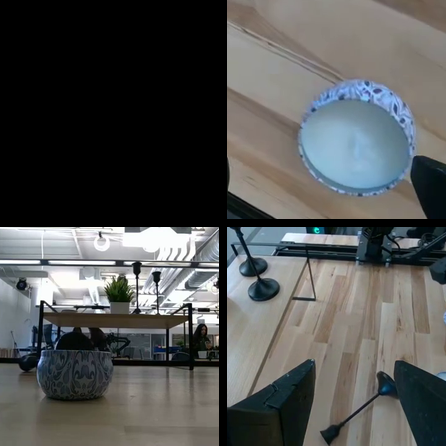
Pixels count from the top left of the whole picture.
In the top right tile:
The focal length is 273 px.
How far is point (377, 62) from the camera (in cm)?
15.4
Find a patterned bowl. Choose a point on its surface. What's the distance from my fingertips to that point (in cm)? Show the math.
Where the fingertips would meet: at (326, 167), depth ~ 10.9 cm
Patterned bowl: at (356, 138), depth ~ 14.7 cm
Ahead = object depth - fingertip depth = 14.7 - 10.9 = 3.8 cm
Right of the fingertips ~ 2.0 cm
Down from the fingertips ~ -0.9 cm
Total distance = sqrt(ahead**2 + right**2 + down**2) = sqrt(3.8**2 + 2.0**2 + (-0.9)**2) = 4.4 cm
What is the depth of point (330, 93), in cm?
14.0
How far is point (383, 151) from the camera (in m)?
0.144
